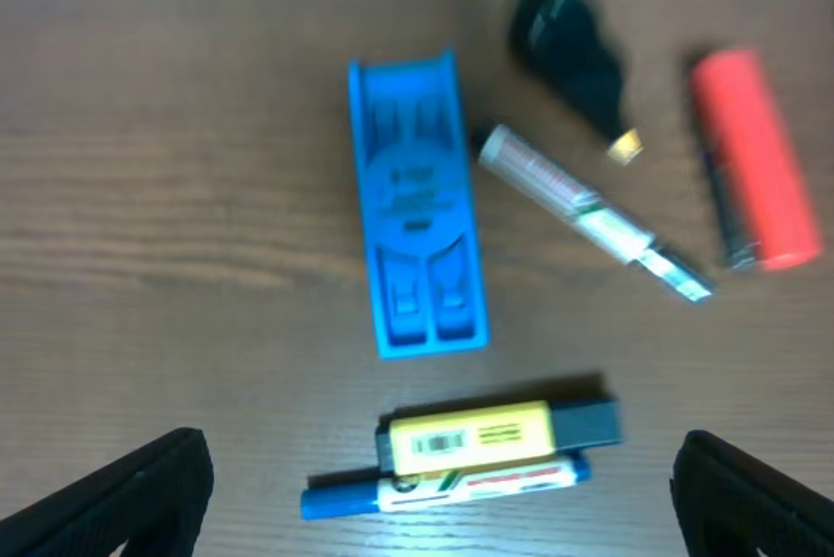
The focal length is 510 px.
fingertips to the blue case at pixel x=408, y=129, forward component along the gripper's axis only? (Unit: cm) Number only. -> 18.5
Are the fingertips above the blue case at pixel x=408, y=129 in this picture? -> no
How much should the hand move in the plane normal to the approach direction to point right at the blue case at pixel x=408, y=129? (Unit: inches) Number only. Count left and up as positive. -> [0.6, 1.2]
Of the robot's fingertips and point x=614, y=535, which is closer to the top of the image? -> the robot's fingertips
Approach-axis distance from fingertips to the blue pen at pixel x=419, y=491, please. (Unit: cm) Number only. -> 9.9
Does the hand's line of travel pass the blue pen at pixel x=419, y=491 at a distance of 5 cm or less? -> no
